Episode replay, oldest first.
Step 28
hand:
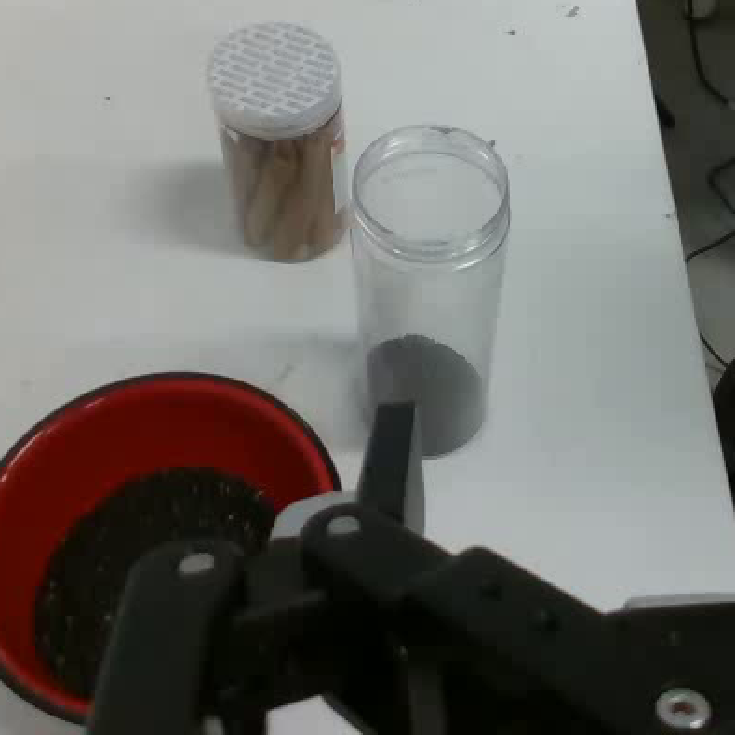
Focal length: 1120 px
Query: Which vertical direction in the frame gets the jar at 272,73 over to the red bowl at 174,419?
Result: down
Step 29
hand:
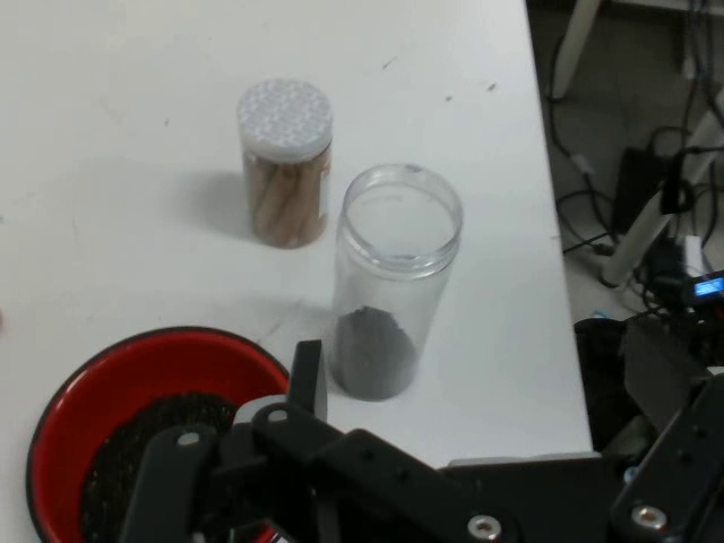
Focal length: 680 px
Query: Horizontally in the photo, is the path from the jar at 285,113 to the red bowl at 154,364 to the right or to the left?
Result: left
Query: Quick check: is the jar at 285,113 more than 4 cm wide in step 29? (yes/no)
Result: yes
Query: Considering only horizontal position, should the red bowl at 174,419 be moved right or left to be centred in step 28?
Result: right
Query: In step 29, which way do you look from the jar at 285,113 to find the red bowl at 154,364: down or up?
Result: down
